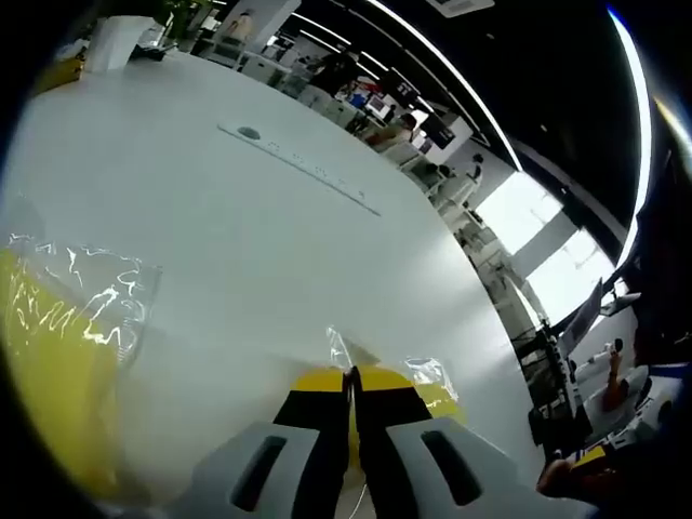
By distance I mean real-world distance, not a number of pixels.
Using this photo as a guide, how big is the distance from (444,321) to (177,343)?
302 millimetres

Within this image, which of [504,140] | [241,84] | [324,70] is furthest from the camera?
[504,140]

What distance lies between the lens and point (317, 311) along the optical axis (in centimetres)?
16.5

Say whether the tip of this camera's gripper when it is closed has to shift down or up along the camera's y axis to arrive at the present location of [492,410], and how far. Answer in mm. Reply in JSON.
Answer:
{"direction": "down", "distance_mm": 161}

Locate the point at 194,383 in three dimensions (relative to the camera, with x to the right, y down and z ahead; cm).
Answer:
(-7.6, 6.0, 8.0)

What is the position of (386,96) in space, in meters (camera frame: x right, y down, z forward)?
(0.514, -2.345, 2.664)

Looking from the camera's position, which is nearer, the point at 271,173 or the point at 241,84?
the point at 271,173

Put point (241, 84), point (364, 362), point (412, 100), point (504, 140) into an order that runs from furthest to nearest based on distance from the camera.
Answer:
point (504, 140)
point (412, 100)
point (241, 84)
point (364, 362)

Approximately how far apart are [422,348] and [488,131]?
6.493m

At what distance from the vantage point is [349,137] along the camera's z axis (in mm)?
741

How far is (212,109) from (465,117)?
6.851m

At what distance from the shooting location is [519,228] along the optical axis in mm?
3887

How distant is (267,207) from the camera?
0.205 metres

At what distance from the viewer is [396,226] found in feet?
1.320

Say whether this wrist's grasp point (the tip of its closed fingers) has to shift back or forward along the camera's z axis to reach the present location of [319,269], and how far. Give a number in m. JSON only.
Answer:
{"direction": "forward", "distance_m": 0.073}

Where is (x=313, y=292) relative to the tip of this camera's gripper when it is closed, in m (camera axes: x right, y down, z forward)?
(-0.027, -0.025, 0.051)

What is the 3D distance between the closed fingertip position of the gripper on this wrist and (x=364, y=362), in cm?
4.6

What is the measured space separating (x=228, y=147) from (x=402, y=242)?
296 mm

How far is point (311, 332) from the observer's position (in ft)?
0.493

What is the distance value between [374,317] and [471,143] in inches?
287.61

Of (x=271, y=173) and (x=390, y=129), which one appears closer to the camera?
(x=271, y=173)

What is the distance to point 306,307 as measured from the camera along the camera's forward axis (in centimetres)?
16.2

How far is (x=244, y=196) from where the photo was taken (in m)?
0.193

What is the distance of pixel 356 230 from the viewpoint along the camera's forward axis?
0.290 m

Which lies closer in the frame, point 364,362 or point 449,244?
point 364,362

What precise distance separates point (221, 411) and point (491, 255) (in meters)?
5.019

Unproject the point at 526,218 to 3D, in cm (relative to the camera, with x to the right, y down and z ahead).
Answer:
(376.7, -87.7, 381.1)
